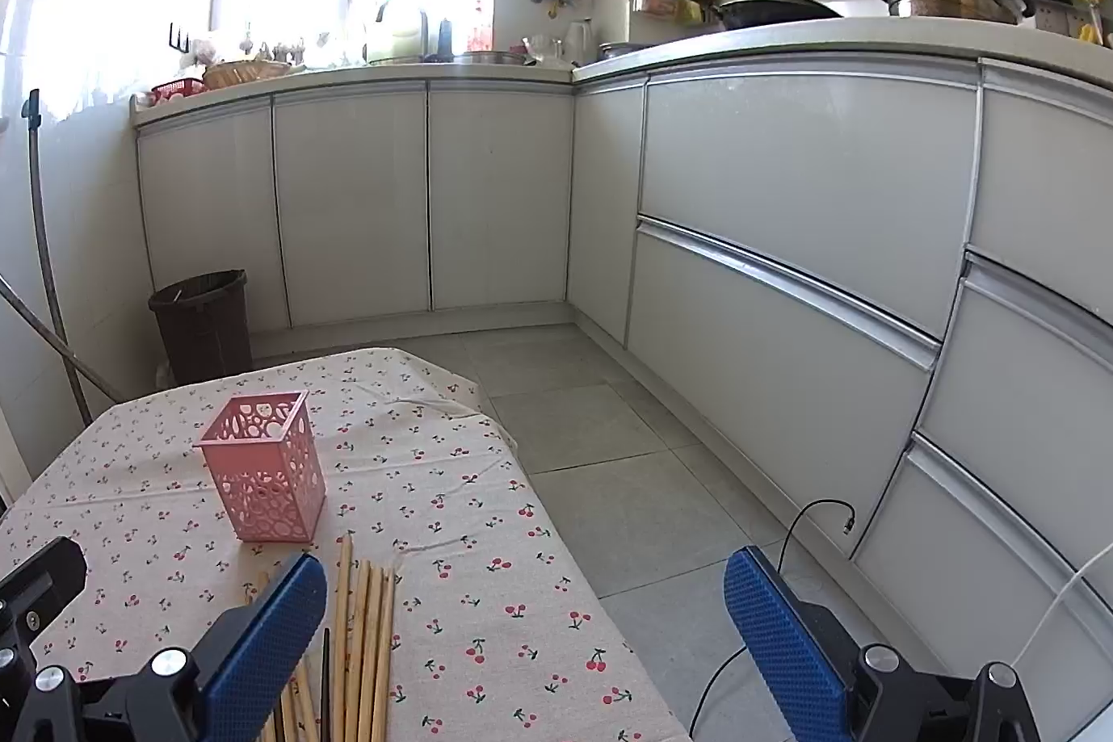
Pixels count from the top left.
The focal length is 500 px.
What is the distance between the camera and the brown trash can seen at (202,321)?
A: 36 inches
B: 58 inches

A: 36 inches

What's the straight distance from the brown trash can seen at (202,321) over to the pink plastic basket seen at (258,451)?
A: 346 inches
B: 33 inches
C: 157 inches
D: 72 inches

B: 33 inches

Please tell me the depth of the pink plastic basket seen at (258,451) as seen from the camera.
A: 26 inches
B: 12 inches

B: 12 inches

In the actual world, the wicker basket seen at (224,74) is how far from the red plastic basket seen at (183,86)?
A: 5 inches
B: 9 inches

A: 5 inches

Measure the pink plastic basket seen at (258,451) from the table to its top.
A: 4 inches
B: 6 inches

A: 4 inches

